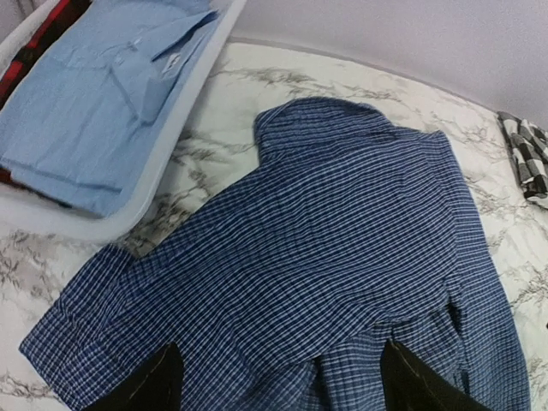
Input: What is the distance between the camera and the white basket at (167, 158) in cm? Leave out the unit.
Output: 17.3
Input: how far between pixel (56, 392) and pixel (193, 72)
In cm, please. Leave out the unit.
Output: 29.7
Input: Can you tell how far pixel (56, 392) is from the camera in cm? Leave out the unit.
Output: 16.5
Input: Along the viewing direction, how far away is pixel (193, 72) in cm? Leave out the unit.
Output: 20.2
